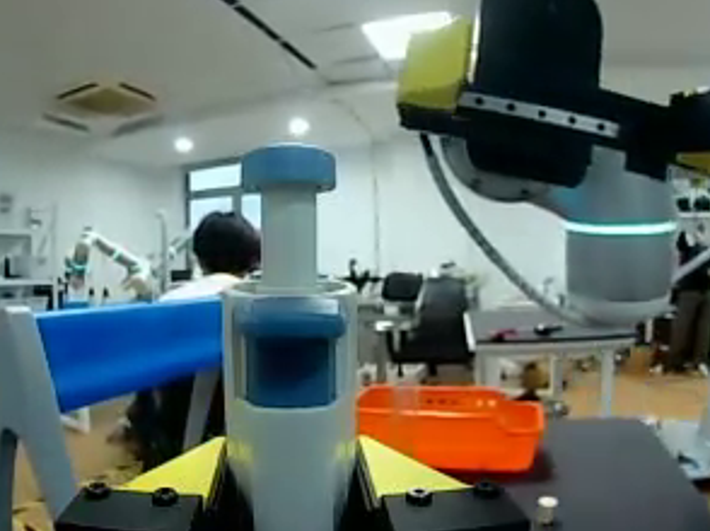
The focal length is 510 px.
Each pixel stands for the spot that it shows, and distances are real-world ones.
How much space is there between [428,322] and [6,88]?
3794mm

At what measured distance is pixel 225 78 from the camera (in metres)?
3.920

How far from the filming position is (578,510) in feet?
1.736

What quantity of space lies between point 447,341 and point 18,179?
168.98 inches

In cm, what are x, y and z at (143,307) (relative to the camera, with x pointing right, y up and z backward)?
(-16.7, -3.5, -38.3)

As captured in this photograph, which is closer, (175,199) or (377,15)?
(377,15)

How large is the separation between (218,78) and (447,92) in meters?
4.141

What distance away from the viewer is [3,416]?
0.256 meters

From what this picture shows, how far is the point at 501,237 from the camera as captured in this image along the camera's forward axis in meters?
5.296

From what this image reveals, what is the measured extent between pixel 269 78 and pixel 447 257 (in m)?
2.651

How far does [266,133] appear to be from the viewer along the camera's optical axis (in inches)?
205.61

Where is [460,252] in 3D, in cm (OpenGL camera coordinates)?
(112.4, 13.6, -540.2)

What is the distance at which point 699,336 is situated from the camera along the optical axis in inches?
159.06

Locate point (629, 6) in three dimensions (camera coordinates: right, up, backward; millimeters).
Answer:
(1874, 1668, -2729)

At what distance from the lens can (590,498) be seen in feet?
1.827

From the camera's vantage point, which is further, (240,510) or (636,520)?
(636,520)

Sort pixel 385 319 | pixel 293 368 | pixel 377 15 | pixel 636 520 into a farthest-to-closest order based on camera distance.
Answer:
pixel 377 15 > pixel 385 319 > pixel 636 520 > pixel 293 368

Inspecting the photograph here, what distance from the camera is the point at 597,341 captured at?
6.181 feet

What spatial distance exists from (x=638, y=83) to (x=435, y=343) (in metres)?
3.009

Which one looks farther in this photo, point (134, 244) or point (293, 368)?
point (134, 244)

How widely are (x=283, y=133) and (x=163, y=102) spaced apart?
140.3 cm

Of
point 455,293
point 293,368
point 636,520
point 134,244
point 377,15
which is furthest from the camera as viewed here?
point 134,244

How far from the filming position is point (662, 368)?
13.742ft
